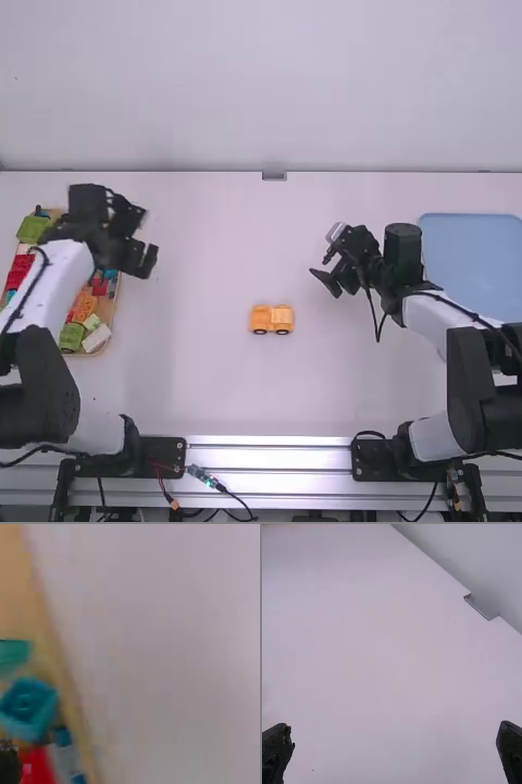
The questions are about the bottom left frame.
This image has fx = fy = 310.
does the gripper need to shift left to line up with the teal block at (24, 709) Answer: yes
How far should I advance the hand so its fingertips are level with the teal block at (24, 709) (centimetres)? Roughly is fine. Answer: around 10 centimetres
